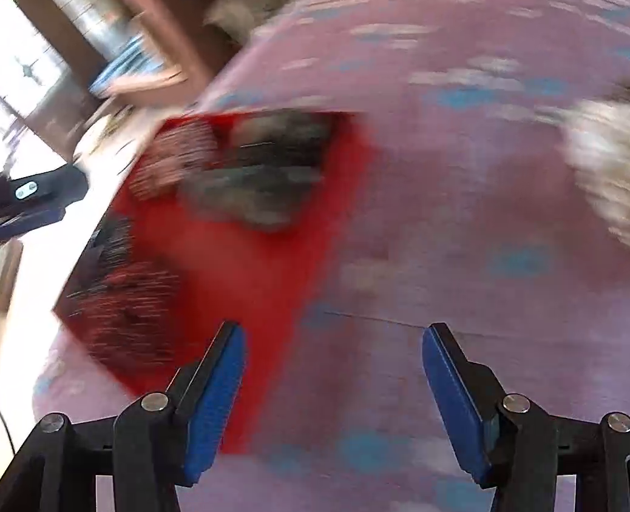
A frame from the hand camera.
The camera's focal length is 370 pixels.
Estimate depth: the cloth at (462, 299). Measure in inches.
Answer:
Approximately 7.5 in
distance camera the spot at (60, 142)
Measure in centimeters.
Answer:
Approximately 271.1 cm
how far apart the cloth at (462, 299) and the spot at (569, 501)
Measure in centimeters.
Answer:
Approximately 12.7 cm
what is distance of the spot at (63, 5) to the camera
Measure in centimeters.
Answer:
Approximately 218.9 cm
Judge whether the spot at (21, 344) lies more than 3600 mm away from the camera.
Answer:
No
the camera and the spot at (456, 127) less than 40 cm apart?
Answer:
Yes
